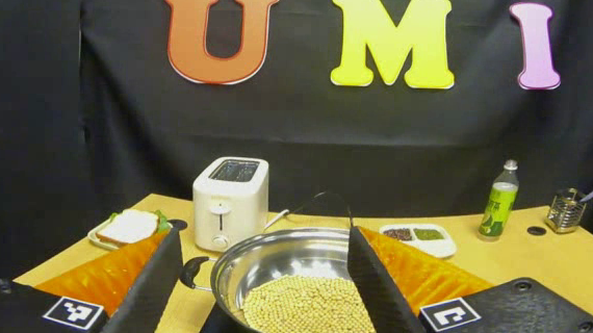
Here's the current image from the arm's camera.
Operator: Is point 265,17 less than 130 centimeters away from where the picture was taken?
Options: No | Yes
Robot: Yes
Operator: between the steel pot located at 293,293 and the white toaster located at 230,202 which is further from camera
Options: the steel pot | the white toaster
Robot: the white toaster
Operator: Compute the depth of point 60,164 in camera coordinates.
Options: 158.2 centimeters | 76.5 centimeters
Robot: 76.5 centimeters
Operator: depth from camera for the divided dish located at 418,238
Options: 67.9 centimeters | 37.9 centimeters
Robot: 67.9 centimeters
